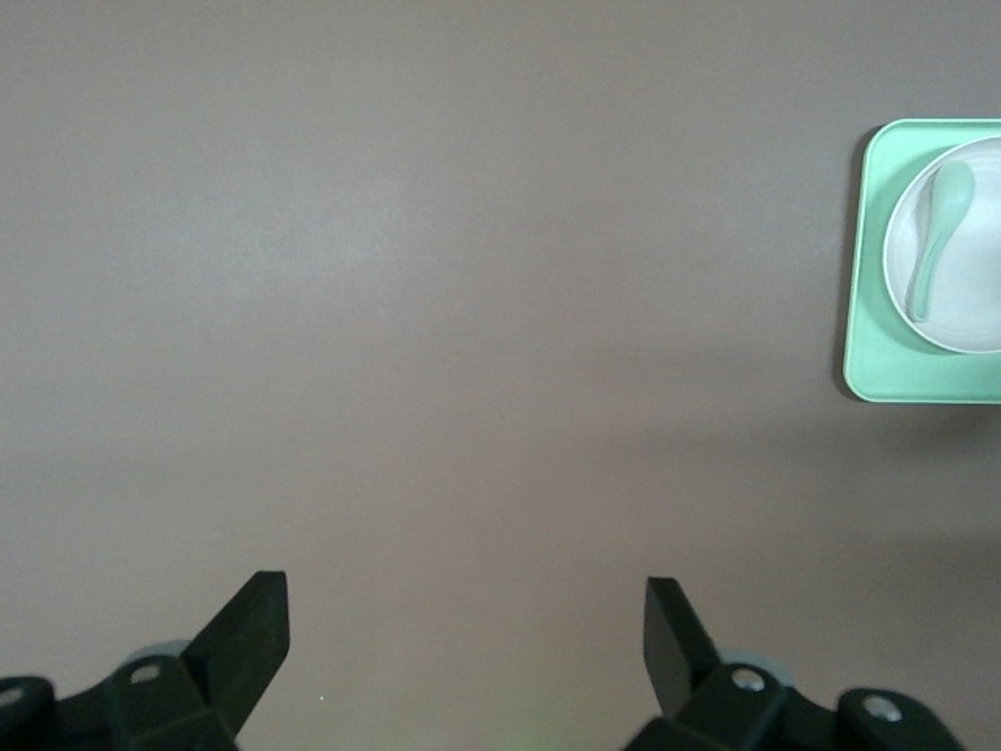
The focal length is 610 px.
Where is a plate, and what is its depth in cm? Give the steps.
Pixel: (964, 313)
Opposite edges: (942, 155), (942, 346)
Size in pixels = 346 - 155 = 191 px
True size ≈ 17.9 cm
Distance = focal length · true size / size in pixels = 610 · 17.9 / 191 = 57.2 cm
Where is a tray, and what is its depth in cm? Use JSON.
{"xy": [892, 366], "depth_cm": 59.7}
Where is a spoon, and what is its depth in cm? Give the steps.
Pixel: (954, 179)
Opposite edges: (925, 320), (958, 161)
Size in pixels = √((958 - 925)² + (320 - 161)²) = 162 px
True size ≈ 14.7 cm
Distance = focal length · true size / size in pixels = 610 · 14.7 / 162 = 55.4 cm
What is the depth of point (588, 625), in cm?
64.9
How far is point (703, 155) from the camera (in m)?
0.575
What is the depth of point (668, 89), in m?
0.567
